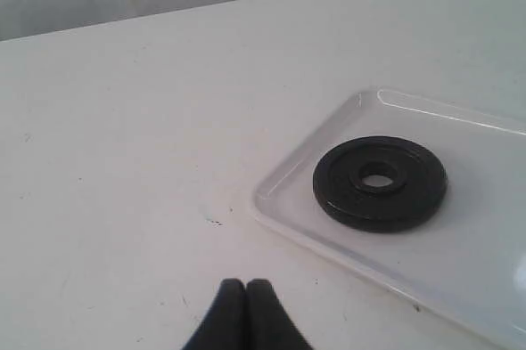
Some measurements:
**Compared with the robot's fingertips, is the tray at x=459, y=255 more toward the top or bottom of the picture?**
top

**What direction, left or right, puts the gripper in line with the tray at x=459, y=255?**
right

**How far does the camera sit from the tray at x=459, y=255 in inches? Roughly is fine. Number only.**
11

